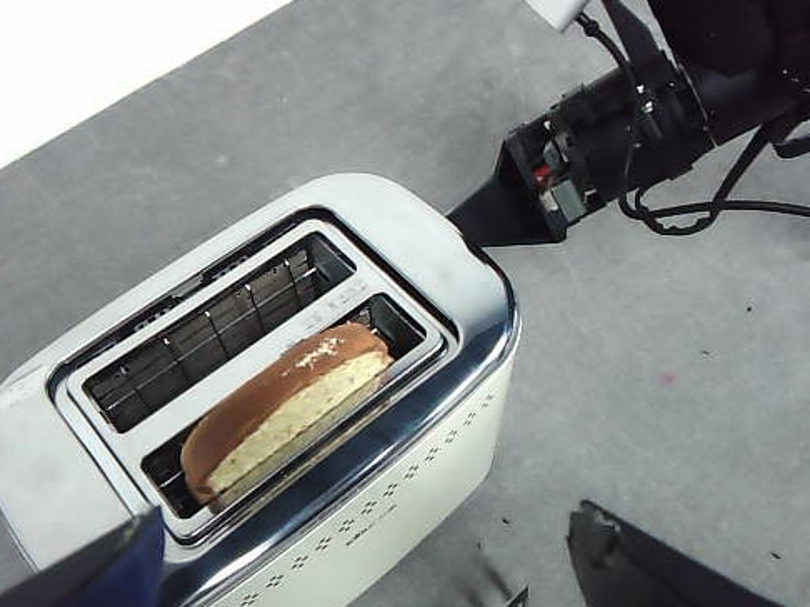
How much more forward travel do the fingers need to be level with the toaster located at 84,429?
(A) 45 millimeters
(B) 74 millimeters
(C) 199 millimeters
(D) 121 millimeters
Answer: C
What lateral offset do the fingertips have to make up to be aligned with the toaster located at 84,429?
(A) right: 129 millimeters
(B) left: 129 millimeters
Answer: B
Can you tell how far the bread located at 265,417 is from the camera?
(A) 452 millimeters
(B) 1060 millimeters
(C) 692 millimeters
(D) 295 millimeters
Answer: D
Sideways move to line up with the bread located at 265,417, please.
(A) left: 40 millimeters
(B) right: 40 millimeters
Answer: A
Forward distance along the gripper's pointing direction, fingertips to the brown crust located at 314,357?
(A) 79 millimeters
(B) 37 millimeters
(C) 168 millimeters
Answer: C
Should the end effector go left or right so it's aligned with the brown crust located at 314,357?
(A) left
(B) right
Answer: A
